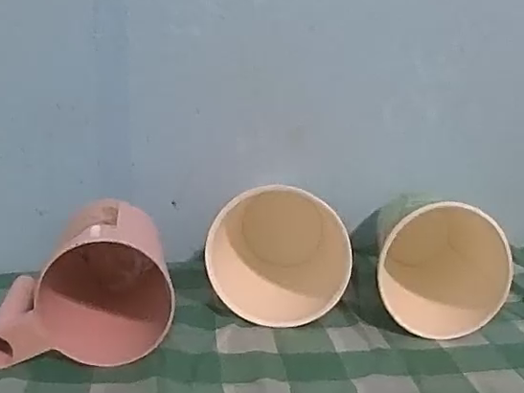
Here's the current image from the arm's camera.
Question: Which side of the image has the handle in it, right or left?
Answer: Left

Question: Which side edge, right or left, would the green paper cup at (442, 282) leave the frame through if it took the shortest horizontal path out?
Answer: Right

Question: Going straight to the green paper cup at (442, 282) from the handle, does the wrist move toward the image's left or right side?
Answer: Right

